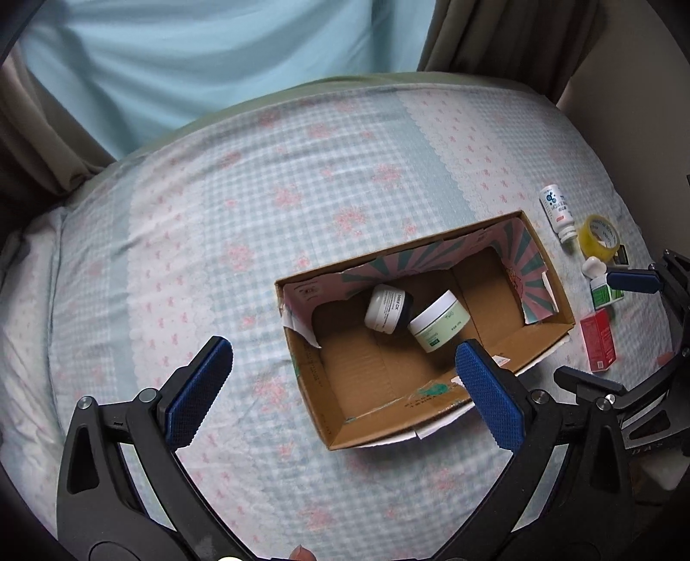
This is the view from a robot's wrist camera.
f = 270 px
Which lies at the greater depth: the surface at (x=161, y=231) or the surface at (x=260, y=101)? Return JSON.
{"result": "surface at (x=260, y=101)"}

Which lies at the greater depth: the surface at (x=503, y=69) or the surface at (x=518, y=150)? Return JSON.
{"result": "surface at (x=503, y=69)"}

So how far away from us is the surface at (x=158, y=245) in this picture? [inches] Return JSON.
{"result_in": 15.0}

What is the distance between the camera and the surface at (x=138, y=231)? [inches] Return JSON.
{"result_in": 15.4}

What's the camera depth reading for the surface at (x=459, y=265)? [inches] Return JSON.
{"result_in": 14.1}

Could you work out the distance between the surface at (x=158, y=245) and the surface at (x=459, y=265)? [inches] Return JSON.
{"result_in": 19.4}

